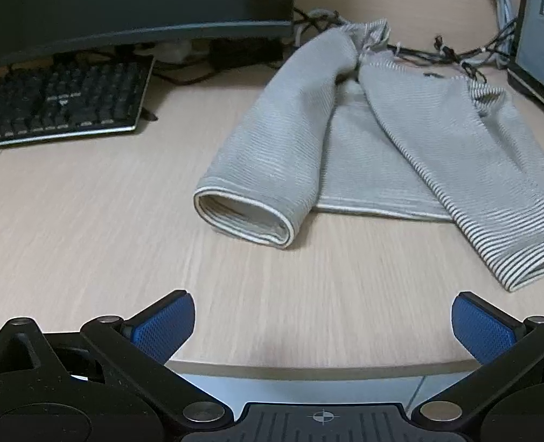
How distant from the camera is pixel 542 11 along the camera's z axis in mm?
436

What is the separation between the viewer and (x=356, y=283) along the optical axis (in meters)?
0.26

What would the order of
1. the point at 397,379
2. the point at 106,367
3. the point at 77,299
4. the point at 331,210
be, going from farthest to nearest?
the point at 331,210, the point at 77,299, the point at 397,379, the point at 106,367

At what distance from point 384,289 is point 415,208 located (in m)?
0.08

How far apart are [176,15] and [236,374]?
38.7 centimetres

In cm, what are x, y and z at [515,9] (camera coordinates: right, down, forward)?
(40.6, -36.0, 53.0)

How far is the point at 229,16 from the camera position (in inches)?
16.26

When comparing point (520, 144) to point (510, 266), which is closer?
point (510, 266)

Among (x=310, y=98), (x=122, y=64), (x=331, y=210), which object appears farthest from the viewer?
(x=122, y=64)

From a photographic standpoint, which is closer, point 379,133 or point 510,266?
point 510,266

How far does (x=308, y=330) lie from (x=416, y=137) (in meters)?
0.23

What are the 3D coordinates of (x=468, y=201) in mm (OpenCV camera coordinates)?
(156, -15, 298)

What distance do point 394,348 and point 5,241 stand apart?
32.6cm

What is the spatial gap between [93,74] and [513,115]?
1.665ft

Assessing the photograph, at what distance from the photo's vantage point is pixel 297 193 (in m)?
0.29

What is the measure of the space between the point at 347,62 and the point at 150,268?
32.4cm

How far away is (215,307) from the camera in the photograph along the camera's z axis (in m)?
0.26

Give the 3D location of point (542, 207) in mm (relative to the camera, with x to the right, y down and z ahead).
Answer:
(221, -9, 281)

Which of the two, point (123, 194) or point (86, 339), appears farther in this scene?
point (123, 194)

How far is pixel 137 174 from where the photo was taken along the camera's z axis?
37.3cm

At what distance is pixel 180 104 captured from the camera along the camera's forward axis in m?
0.49

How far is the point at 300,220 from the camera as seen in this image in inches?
11.04

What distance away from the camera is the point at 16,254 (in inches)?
11.56
